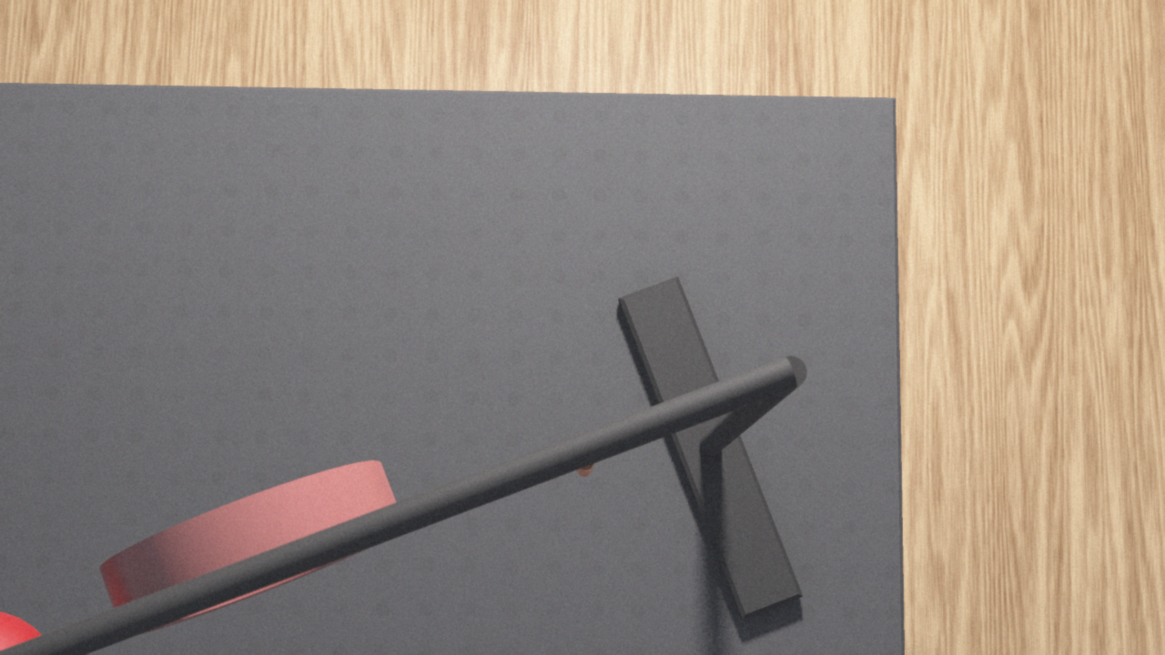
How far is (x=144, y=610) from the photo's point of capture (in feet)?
1.773

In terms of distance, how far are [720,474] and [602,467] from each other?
5.6 cm

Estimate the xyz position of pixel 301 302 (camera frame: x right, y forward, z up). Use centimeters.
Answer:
(-13.3, 84.6, 1.2)

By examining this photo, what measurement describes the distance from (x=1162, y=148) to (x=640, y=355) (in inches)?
32.62

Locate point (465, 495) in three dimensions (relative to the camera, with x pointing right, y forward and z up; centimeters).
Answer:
(-3.6, 54.8, -5.2)

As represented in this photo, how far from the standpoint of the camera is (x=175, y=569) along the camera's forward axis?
1.838ft

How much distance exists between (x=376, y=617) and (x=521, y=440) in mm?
106

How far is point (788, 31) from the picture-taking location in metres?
1.513

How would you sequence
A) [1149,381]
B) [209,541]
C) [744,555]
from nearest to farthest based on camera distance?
[209,541]
[744,555]
[1149,381]

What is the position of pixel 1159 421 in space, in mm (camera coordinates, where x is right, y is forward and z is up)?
(476, 1470, -78)

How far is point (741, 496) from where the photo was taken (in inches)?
32.47

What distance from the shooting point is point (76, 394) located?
2.745 ft

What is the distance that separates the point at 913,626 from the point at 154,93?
82.9 centimetres

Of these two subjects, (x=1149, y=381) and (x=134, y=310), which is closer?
(x=134, y=310)

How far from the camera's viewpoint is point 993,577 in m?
1.448

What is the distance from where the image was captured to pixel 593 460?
55.3cm

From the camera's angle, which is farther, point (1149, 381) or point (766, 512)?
point (1149, 381)

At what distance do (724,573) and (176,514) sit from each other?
256 mm

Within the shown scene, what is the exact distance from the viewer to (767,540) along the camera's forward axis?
2.696 feet

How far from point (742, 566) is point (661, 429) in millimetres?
282

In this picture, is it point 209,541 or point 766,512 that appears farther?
point 766,512

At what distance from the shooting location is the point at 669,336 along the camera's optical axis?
83.5cm

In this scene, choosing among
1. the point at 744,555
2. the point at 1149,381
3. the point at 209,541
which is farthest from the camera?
the point at 1149,381
